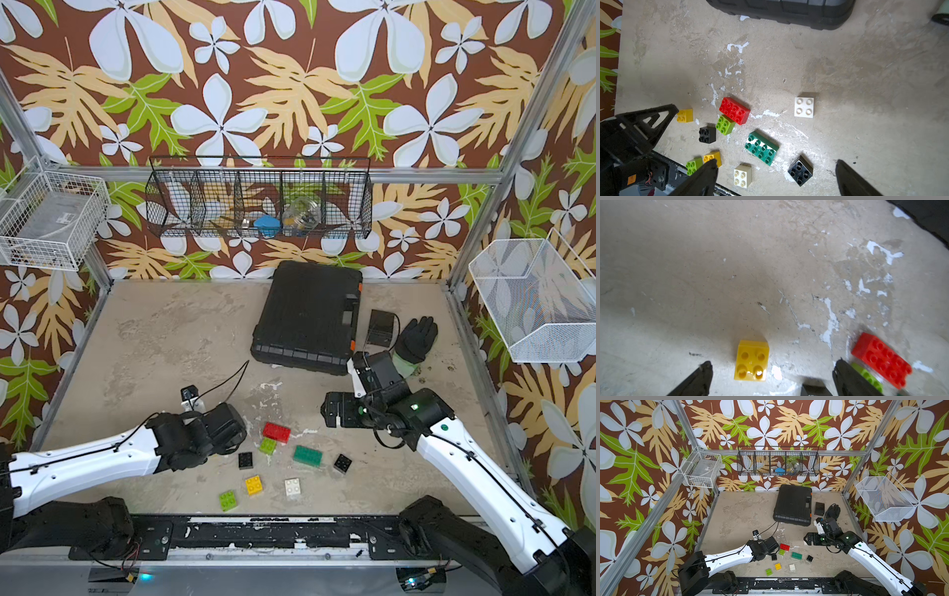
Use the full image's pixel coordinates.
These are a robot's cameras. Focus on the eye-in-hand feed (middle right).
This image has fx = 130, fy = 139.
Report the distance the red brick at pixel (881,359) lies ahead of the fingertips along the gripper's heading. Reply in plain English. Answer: Looking down the gripper's axis, the fingertips are behind the red brick at pixel (881,359) by 4.4 cm.
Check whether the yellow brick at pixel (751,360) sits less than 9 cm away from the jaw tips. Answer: Yes
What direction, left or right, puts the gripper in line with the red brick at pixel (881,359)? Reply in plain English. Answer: Horizontally, the red brick at pixel (881,359) is offset from the gripper to the right.
